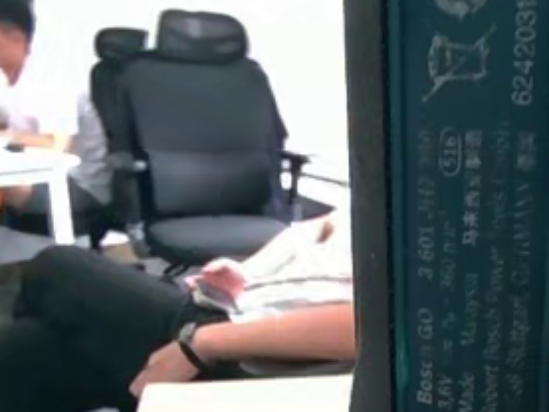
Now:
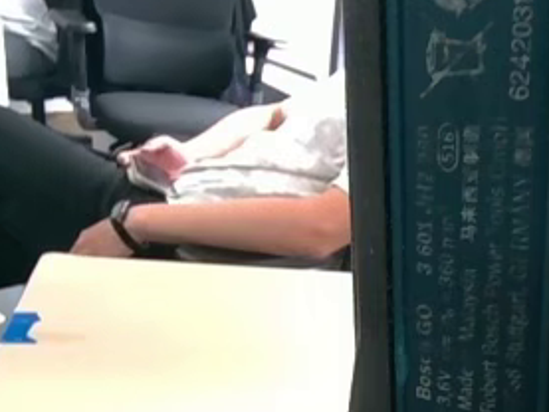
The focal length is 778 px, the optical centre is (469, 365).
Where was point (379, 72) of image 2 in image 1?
on the gripper
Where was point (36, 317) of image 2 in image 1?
out of view
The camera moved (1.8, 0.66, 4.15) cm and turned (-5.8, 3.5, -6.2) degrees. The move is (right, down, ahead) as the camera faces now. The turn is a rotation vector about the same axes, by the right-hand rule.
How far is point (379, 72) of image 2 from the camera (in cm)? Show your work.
In image 1: it moves with the camera, so can't triangulate
Depth ≈ 6.1 cm
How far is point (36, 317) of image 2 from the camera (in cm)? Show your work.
In image 1: out of view, so can't triangulate
Depth ≈ 52.0 cm
